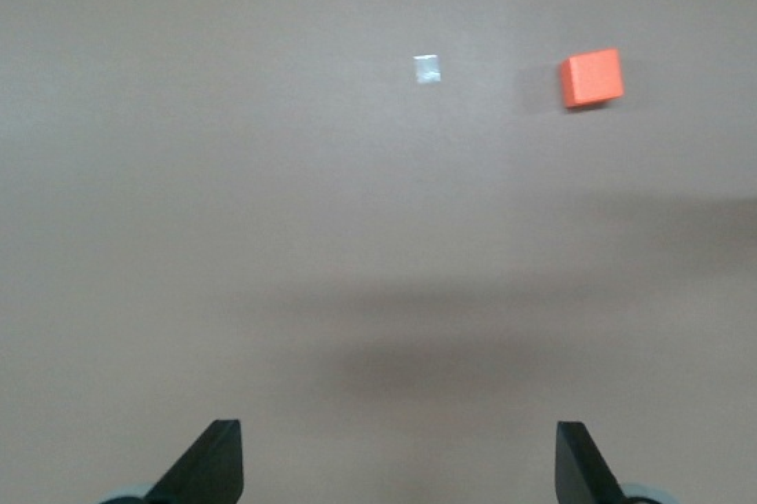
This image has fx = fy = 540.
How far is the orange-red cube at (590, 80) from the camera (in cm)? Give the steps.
Real span ≈ 5.0 cm
Opposite edges: (587, 53), (594, 102)
Span in the image = √((594 - 587)² + (102 - 53)²) = 49 px
Depth = focal length · real span / span in the image = 540 · 5.0 / 49 = 55.1 cm
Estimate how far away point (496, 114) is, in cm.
60.2
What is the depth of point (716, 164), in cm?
61.0
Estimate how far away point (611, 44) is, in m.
0.592
